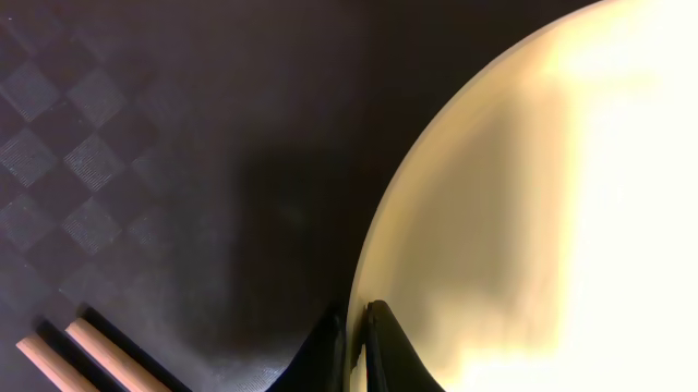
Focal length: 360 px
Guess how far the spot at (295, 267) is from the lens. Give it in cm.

Roughly 9.7 cm

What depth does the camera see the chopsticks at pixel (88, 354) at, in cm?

Roughly 9.4 cm

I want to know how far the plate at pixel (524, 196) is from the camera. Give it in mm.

Roughly 100 mm

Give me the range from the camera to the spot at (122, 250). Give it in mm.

Roughly 93 mm

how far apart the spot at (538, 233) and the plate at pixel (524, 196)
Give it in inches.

Roughly 0.5 in

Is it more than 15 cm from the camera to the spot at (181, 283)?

No

